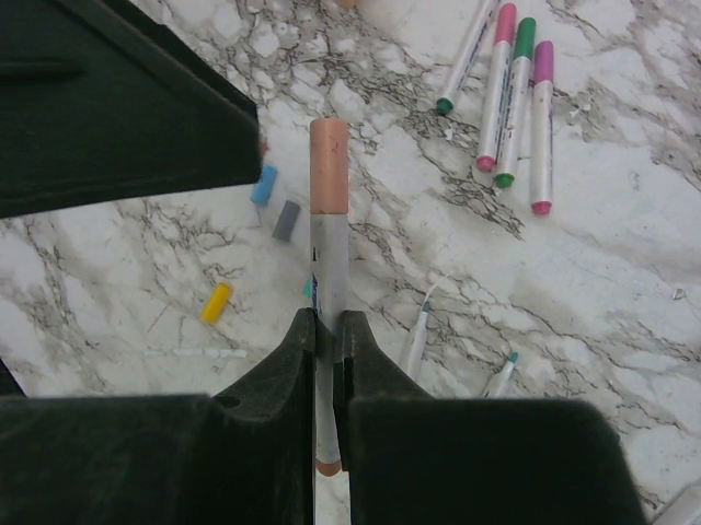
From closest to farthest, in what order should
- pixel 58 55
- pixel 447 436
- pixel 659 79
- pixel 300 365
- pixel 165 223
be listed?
pixel 447 436 → pixel 58 55 → pixel 300 365 → pixel 659 79 → pixel 165 223

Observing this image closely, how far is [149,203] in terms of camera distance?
1.188ft

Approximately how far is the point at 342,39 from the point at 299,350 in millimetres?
312

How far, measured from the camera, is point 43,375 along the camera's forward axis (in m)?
0.36

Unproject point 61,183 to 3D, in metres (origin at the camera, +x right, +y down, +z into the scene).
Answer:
(-0.055, -0.015, 0.081)

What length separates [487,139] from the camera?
0.977ft

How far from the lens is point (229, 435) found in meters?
0.04

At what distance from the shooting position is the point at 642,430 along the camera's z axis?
269mm

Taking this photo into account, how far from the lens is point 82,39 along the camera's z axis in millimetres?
74

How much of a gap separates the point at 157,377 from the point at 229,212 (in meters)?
0.14

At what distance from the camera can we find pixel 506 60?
0.30 m

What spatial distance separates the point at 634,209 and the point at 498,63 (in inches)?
5.38

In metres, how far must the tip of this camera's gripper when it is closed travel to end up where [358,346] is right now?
0.04

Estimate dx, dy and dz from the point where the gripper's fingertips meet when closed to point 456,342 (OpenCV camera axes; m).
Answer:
(0.079, 0.036, 0.149)

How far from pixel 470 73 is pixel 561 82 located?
0.06 m

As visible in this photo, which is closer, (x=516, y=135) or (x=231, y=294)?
(x=516, y=135)

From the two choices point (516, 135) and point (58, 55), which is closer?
point (58, 55)

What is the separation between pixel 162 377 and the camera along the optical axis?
34.2 centimetres

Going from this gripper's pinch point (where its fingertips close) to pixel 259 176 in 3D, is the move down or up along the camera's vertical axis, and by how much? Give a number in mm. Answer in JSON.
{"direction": "up", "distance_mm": 37}

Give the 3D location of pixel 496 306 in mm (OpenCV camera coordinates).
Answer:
(99, 29, 296)

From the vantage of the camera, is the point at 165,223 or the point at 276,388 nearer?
the point at 276,388

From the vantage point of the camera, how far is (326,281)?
140 millimetres

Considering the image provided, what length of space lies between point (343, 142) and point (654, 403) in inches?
10.49

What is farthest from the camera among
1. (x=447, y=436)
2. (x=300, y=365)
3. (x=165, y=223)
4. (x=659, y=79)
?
(x=165, y=223)

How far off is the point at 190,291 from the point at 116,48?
29.0 centimetres

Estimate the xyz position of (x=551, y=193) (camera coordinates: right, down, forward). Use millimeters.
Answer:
(135, -48, 291)

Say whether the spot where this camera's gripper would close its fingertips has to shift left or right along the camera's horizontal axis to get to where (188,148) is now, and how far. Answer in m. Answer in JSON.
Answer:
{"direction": "left", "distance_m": 0.026}
